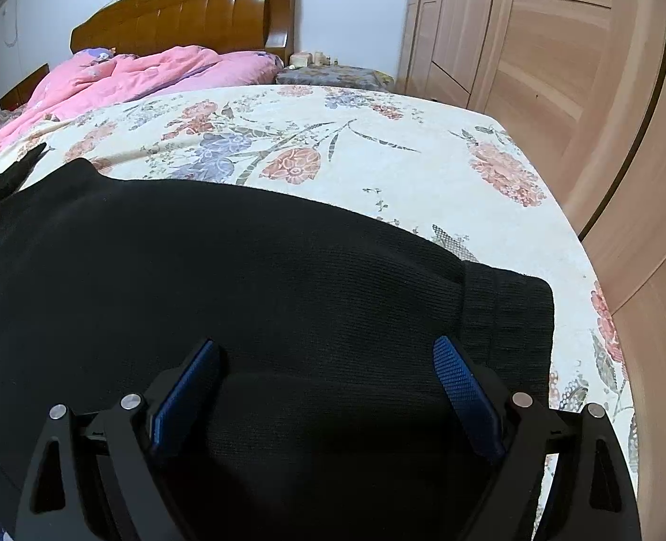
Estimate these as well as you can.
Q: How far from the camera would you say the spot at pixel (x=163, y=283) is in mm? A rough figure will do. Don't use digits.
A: One hundred twenty-six millimetres.
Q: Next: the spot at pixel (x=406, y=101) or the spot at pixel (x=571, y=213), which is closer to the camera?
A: The spot at pixel (x=571, y=213).
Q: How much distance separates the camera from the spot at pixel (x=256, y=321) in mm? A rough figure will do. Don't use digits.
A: One hundred eighteen millimetres.
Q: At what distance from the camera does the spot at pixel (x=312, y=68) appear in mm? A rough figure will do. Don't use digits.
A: One thousand two hundred forty-three millimetres.
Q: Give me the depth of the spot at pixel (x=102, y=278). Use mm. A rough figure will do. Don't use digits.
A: One hundred twenty-six millimetres.
